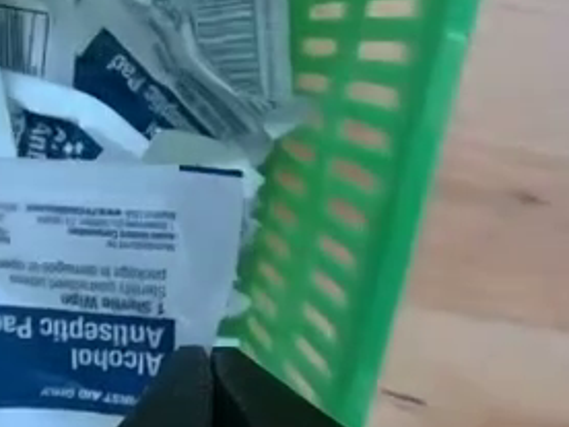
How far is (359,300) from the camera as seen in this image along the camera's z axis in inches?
4.61

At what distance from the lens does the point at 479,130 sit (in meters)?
0.173

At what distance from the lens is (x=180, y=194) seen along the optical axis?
106mm

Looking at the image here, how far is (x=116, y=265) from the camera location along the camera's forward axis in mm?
107

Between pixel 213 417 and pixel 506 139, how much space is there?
119 millimetres

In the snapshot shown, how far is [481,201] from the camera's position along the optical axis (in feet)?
0.583

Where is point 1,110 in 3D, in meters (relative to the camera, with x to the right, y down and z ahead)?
(-0.048, -0.018, 0.108)

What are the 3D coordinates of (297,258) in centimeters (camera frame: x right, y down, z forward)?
(0.2, 0.9, 14.1)

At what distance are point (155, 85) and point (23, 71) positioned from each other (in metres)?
0.026

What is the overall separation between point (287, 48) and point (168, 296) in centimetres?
6.0

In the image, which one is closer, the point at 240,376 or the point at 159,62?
the point at 240,376

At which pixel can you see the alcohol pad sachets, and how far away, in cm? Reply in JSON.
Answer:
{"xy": [62, 293], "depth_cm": 10.7}

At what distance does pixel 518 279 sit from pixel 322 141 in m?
0.078

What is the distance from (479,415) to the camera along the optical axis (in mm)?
193

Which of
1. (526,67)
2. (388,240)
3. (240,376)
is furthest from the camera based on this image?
(526,67)

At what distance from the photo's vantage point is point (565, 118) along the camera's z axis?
0.177 meters

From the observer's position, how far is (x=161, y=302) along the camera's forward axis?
108 mm

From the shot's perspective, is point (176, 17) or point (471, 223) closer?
point (176, 17)
